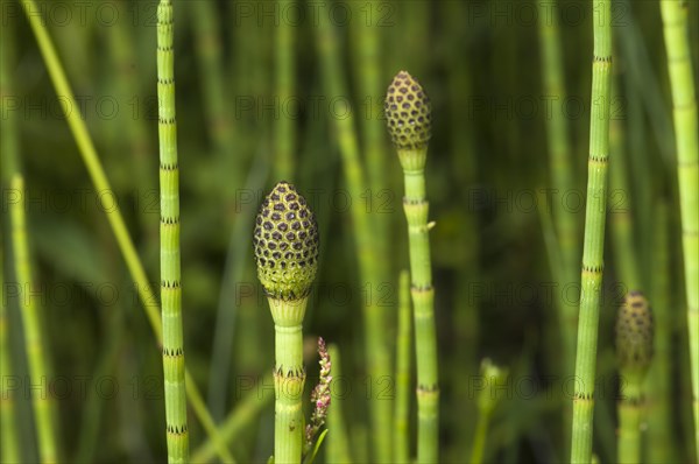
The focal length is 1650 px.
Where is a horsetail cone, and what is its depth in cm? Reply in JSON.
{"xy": [286, 244], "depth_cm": 28.0}
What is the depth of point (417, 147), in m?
0.321
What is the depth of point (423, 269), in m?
0.328
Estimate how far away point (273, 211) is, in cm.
27.7
